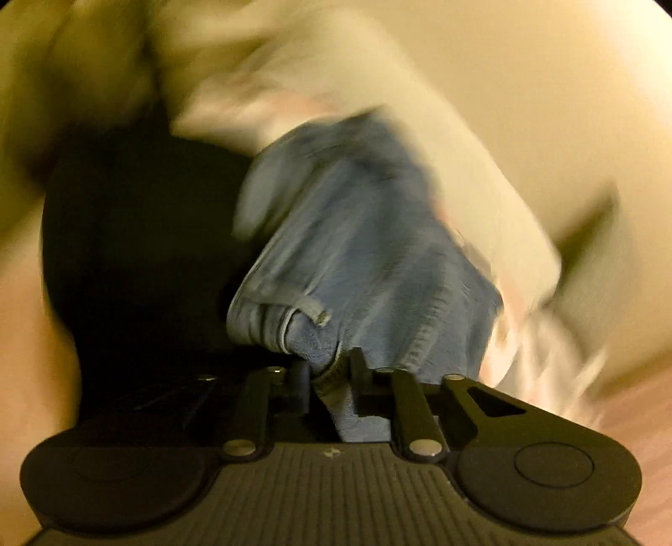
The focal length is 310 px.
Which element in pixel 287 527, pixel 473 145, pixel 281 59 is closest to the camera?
pixel 287 527

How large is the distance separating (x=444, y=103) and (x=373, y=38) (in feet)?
0.583

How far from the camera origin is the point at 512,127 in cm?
58.0

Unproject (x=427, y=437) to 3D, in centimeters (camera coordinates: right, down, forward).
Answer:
(2.0, 3.3, 6.0)

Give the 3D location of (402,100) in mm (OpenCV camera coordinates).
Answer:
(116, -314, 457)

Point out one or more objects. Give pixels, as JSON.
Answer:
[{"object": "jeans", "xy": [357, 235]}]

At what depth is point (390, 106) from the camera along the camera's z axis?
45.7 centimetres

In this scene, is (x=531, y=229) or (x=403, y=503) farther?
(x=531, y=229)

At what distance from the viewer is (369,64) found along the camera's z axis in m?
0.429

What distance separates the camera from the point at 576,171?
60.4cm

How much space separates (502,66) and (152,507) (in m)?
0.804

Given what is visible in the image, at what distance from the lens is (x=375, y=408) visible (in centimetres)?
9.6

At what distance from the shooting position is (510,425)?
6.0cm

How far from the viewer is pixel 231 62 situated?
0.515 metres

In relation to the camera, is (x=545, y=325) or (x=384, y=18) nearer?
(x=384, y=18)

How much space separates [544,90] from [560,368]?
0.743 metres

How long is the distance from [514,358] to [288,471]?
588mm

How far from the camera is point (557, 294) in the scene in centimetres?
68.3
